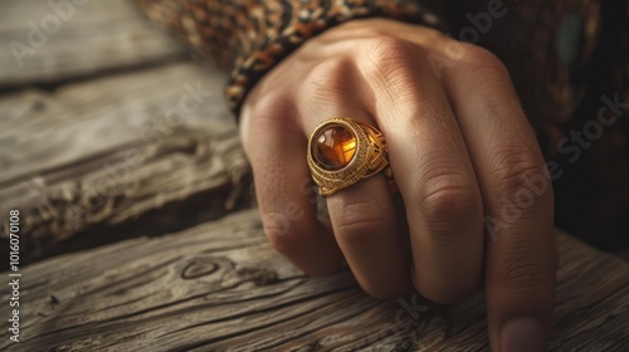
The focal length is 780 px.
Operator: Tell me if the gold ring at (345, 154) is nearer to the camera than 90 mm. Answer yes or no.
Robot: no
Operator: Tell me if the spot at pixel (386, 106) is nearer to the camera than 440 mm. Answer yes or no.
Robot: yes
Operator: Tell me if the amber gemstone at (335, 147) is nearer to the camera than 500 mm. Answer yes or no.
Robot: yes
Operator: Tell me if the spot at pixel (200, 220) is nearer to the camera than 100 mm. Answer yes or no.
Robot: no
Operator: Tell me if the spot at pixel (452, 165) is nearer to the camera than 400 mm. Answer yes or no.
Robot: yes
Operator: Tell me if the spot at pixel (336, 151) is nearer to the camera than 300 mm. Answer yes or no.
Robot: yes
